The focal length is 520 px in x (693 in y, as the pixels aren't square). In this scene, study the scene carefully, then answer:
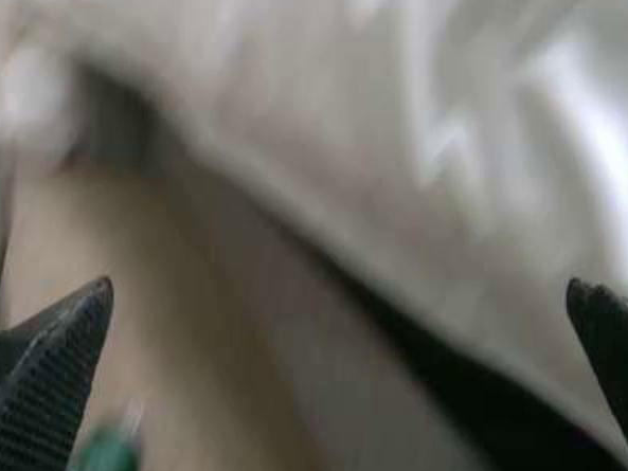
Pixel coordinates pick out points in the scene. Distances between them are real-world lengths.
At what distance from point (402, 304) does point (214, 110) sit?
0.865 feet

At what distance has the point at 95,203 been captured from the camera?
0.834 m

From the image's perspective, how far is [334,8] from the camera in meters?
0.366

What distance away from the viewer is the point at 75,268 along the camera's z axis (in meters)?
0.719

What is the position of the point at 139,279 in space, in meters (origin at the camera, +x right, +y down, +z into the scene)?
(-0.248, 0.048, 0.727)

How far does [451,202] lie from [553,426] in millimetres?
111

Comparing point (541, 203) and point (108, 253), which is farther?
point (108, 253)

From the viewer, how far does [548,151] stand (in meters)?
0.277

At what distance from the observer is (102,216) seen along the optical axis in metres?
0.814

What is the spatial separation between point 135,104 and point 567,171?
0.787m

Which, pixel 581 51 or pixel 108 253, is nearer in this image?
pixel 581 51

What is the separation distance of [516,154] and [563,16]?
56mm

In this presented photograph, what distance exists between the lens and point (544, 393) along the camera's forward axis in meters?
0.286

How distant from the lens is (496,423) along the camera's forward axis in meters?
0.313

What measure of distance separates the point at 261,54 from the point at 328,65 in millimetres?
90

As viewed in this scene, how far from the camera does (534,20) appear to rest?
0.287 metres

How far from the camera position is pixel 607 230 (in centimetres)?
25.2

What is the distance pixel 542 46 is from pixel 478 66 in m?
0.035

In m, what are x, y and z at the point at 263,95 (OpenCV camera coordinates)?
(-0.043, -0.089, 0.446)

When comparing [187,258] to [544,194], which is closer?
[544,194]

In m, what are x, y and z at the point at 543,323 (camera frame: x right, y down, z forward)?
(0.124, 0.036, 0.279)
